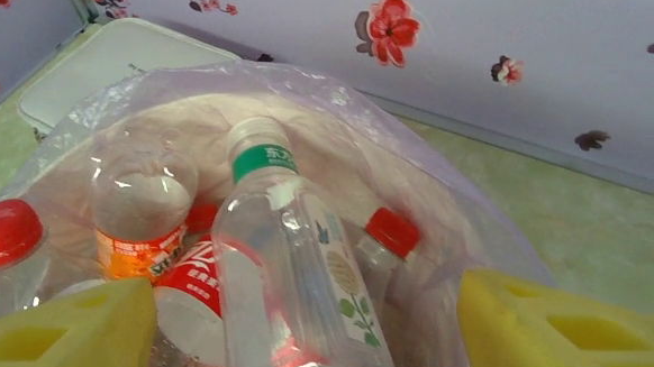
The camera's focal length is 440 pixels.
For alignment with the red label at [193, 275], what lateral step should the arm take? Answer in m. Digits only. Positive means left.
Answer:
0.059
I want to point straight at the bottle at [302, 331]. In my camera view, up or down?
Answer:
down
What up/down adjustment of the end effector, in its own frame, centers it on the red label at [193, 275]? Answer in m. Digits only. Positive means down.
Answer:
0.103
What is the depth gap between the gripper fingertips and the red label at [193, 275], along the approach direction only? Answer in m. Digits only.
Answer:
0.113
